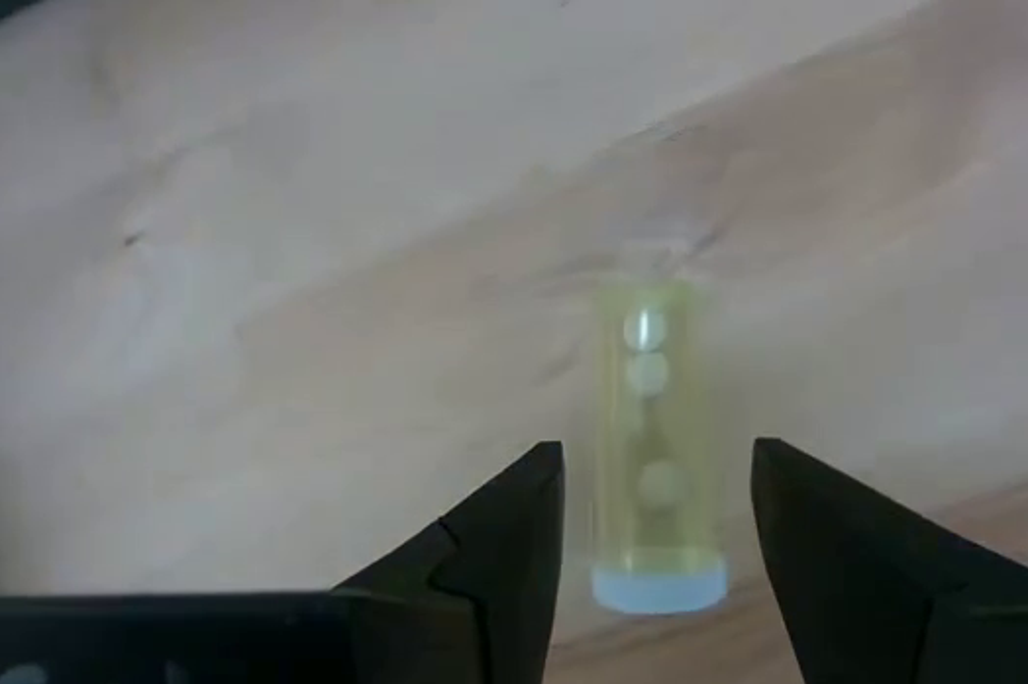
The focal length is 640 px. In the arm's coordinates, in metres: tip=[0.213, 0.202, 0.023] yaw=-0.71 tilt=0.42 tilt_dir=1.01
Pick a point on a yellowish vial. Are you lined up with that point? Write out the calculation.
Yellowish vial: at (650, 449)
Where the gripper would land: (654, 455)
Error right in the image ≈ -0.001 m
Error up in the image ≈ 0.002 m
Image right, in the arm's axes = (cos(yaw), sin(yaw)) = (cos(-0.71), sin(-0.71)) = (0.758, -0.652)
Image up, in the arm's axes = (-sin(yaw), cos(yaw)) = (0.652, 0.758)
Move = error right · image right + error up · image up = -0.001 · (0.758, -0.652) + 0.002 · (0.652, 0.758) = (0.001, 0.002) m
New position = tip + move = (0.213, 0.202) + (0.001, 0.002) = (0.214, 0.204) m
Distance to move = √(0.001² + 0.002²) = 0.002 m
Lined up (within 0.02 m)? 0.002 < 0.02, so yes
